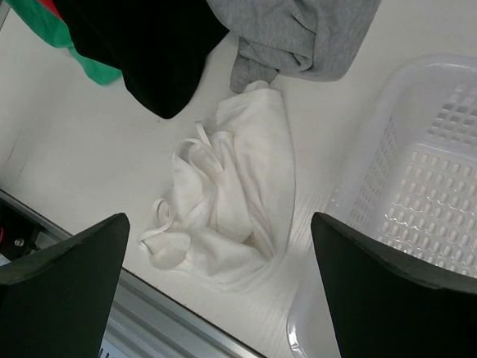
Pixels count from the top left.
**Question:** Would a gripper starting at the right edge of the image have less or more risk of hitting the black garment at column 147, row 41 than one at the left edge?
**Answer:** less

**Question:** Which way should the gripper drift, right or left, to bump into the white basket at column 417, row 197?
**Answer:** right

